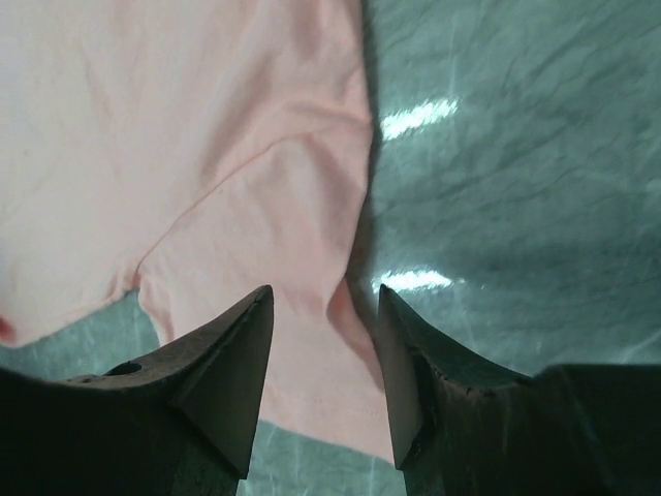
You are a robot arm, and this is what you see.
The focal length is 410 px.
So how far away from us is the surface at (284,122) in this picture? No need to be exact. about 20cm
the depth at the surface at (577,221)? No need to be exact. about 14cm
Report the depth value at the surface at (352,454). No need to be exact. about 23cm
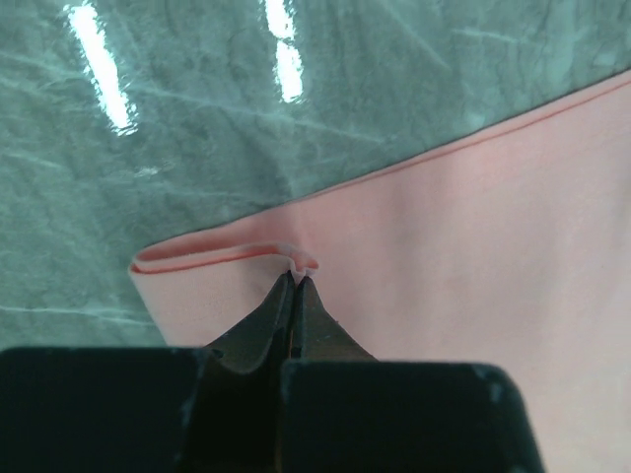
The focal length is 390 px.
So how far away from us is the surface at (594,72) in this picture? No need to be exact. about 17cm
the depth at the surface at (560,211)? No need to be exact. about 20cm
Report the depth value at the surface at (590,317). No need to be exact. about 24cm
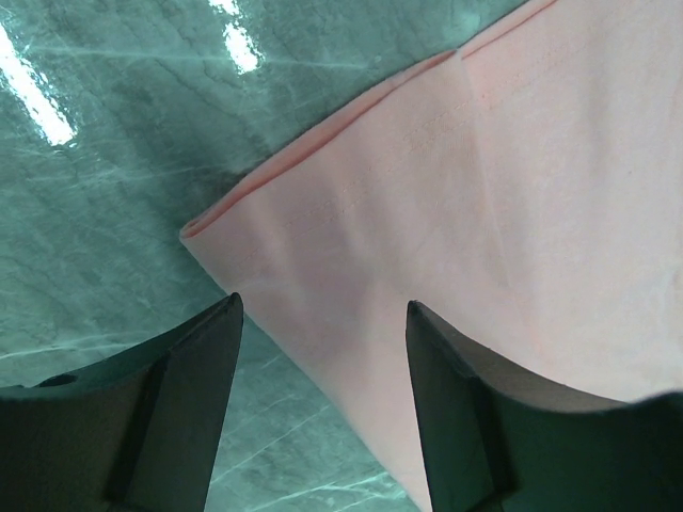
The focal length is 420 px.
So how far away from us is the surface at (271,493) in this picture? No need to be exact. about 24cm
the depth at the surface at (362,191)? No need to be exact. about 17cm
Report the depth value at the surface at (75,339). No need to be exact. about 16cm
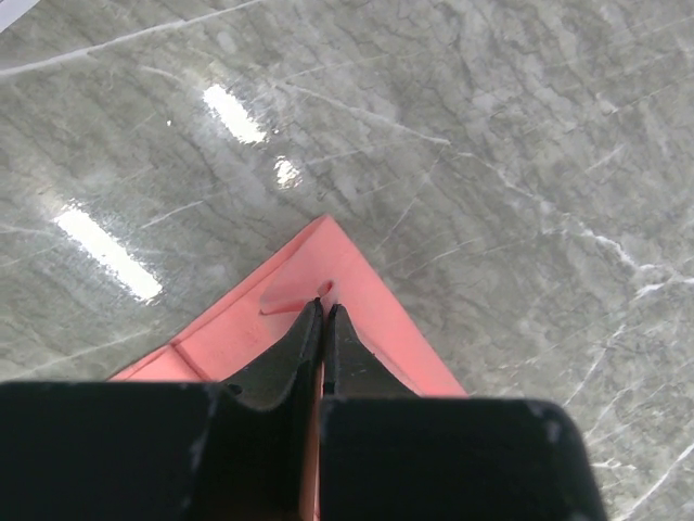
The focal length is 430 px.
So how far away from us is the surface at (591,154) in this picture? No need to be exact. about 24cm
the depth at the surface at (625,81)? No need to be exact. about 24cm
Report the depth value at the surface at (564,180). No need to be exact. about 24cm
